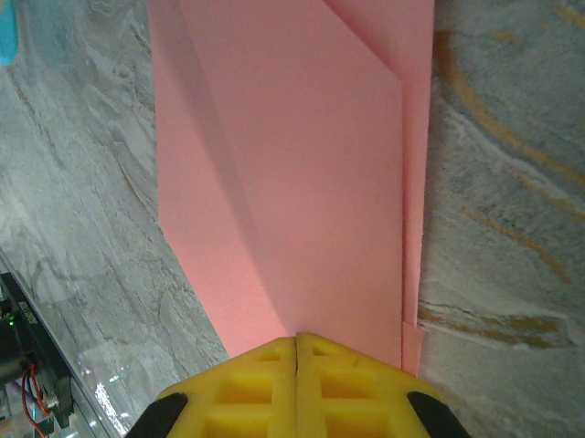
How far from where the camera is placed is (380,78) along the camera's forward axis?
64 mm

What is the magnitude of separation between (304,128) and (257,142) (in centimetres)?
1.7

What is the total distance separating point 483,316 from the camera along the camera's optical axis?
62mm

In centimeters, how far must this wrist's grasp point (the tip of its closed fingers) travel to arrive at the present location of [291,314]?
1.1

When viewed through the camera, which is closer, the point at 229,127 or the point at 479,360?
the point at 479,360

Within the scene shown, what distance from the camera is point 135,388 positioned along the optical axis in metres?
0.193

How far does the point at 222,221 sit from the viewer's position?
0.107 m

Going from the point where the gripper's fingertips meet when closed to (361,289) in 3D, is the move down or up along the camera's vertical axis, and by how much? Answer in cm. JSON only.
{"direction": "up", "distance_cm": 2.0}

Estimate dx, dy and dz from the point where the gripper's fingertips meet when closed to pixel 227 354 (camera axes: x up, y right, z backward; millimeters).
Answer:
(-11, -24, -29)

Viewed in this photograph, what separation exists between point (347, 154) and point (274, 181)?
2.3 centimetres

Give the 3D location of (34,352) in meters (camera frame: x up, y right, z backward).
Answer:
(-0.130, -0.252, -0.343)

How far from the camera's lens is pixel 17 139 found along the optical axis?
0.268m

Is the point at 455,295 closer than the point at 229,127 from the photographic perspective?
Yes

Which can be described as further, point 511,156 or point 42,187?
point 42,187

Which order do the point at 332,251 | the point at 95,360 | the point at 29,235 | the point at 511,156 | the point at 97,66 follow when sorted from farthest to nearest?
the point at 29,235, the point at 95,360, the point at 97,66, the point at 332,251, the point at 511,156

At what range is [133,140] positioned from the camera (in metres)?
0.139

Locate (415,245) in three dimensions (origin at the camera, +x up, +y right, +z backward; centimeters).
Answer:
(-0.5, 2.3, -6.7)

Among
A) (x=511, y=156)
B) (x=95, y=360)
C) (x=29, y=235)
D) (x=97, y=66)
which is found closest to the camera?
(x=511, y=156)

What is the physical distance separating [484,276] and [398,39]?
0.044m

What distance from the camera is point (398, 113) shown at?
64 mm

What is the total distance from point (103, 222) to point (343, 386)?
0.153m

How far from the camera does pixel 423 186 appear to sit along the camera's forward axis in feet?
0.211

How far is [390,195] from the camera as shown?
0.068 meters

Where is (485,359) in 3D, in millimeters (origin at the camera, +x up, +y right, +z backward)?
(-25, 34, -63)

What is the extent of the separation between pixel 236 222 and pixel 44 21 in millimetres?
171

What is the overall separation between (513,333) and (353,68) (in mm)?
55

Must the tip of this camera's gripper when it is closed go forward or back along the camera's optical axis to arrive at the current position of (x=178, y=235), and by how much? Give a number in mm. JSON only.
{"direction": "forward", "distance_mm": 34}
